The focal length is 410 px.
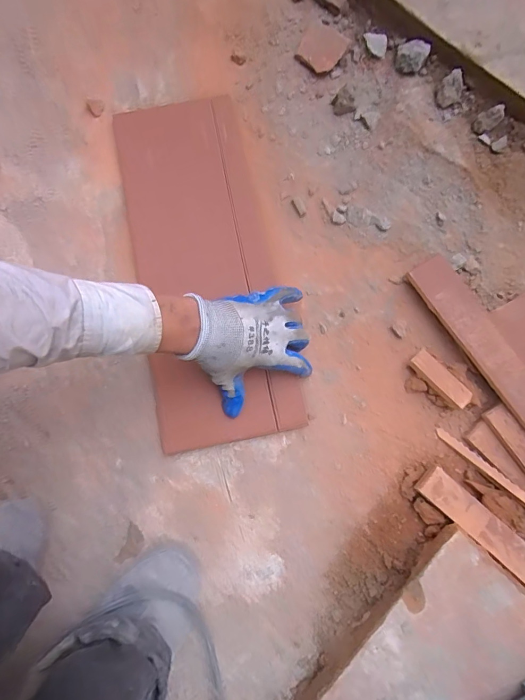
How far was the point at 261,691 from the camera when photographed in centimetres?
47.3

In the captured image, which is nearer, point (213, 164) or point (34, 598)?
point (34, 598)

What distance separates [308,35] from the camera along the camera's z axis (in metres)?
0.642

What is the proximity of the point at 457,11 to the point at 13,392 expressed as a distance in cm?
83.2

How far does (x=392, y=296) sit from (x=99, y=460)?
448 millimetres

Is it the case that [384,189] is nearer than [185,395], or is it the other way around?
[185,395]

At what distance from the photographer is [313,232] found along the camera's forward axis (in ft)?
1.920

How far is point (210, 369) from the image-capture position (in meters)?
0.452

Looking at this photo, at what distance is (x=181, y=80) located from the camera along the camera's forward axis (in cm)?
62.6

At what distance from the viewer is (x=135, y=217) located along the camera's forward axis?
1.913ft

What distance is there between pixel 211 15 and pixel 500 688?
100.2 centimetres

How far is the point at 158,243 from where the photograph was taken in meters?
0.574

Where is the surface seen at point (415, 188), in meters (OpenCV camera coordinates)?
(0.224, -0.236, 0.594)

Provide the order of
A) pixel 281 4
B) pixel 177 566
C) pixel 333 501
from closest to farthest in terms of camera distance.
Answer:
pixel 177 566
pixel 333 501
pixel 281 4

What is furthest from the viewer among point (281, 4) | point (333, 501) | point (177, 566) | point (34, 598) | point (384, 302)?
point (281, 4)

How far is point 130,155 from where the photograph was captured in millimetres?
594

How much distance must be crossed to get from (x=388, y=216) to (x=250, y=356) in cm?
31.2

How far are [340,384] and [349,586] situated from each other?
9.70 inches

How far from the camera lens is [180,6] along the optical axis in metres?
0.666

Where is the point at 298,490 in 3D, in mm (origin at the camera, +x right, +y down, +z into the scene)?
(46, 179, 518)

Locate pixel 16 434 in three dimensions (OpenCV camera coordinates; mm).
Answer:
(-315, 108, 519)

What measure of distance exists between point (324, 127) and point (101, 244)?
0.377 metres

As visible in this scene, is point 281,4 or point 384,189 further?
point 281,4
